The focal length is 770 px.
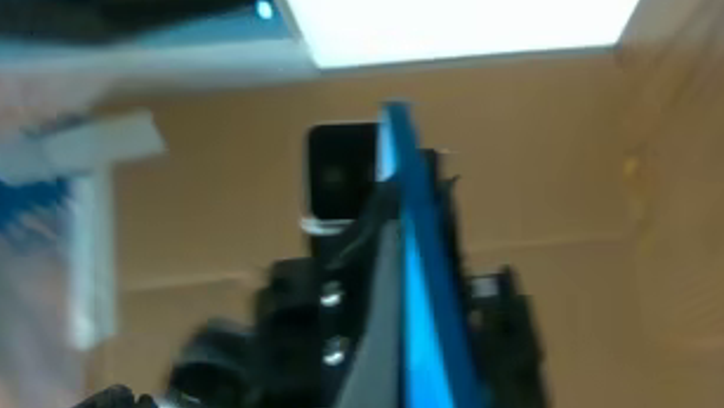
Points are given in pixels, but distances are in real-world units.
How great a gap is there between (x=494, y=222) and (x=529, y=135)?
109 millimetres

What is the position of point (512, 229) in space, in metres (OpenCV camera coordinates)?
(0.171, 0.029, 0.846)

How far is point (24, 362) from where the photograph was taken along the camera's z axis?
0.85 meters

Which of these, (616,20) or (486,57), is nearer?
(616,20)

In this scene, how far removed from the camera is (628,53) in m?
0.81

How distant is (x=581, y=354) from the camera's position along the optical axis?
0.82 metres

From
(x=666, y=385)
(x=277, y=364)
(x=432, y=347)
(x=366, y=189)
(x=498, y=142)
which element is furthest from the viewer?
(x=498, y=142)

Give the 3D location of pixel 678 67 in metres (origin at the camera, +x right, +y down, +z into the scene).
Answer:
(0.284, -0.122, 0.647)

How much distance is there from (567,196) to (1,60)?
0.64 meters

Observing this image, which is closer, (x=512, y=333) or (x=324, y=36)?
(x=512, y=333)

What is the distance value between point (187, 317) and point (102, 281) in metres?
0.09

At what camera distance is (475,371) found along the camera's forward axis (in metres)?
0.18

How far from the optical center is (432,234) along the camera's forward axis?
201mm

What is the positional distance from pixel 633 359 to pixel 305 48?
498 mm

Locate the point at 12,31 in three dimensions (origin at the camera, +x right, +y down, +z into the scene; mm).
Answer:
(-368, -188, 890)

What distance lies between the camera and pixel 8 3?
83.6cm

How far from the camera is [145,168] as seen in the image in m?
0.89

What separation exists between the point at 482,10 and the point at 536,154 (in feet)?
0.60

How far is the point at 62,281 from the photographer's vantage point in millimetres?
867

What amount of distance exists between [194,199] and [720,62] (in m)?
0.57

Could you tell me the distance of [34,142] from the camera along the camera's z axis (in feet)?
2.94

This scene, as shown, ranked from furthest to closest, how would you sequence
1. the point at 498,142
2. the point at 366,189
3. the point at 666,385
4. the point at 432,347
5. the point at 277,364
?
the point at 498,142, the point at 666,385, the point at 366,189, the point at 277,364, the point at 432,347

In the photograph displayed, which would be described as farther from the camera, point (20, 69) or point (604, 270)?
point (20, 69)
